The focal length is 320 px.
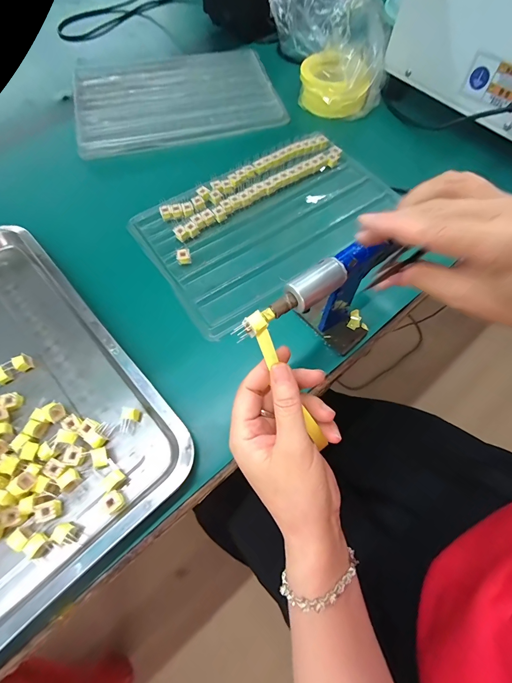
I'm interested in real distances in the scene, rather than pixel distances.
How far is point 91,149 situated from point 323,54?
0.403m

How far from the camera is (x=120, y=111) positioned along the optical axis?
505mm

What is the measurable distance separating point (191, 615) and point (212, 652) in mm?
169

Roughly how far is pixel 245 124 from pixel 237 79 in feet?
0.299

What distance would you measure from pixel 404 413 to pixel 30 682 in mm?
922

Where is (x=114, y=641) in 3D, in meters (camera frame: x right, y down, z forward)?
(-0.335, 0.709, 0.760)

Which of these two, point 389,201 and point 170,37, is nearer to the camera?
point 389,201

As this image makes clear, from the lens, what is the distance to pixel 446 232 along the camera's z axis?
0.612 feet

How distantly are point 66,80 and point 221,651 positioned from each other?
1390 millimetres

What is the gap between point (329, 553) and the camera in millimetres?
218

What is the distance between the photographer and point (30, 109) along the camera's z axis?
1.771ft

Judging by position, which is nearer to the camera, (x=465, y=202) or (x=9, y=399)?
(x=465, y=202)

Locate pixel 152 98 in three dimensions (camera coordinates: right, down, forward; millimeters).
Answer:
(-168, -393, 520)

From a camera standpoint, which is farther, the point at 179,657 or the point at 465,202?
the point at 179,657

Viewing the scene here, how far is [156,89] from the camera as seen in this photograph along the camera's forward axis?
1.740ft

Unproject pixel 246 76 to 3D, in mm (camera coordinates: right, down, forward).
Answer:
(-16, -443, 536)

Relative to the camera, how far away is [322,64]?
53.3 cm

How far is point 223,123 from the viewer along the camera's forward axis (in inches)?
19.99

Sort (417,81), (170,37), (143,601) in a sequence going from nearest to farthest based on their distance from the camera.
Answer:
(417,81), (170,37), (143,601)

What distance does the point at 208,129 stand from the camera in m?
0.500

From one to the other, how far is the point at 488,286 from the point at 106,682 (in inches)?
45.79

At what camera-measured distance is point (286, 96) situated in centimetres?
61.9

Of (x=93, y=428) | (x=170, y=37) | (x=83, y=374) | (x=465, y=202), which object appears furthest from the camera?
(x=170, y=37)
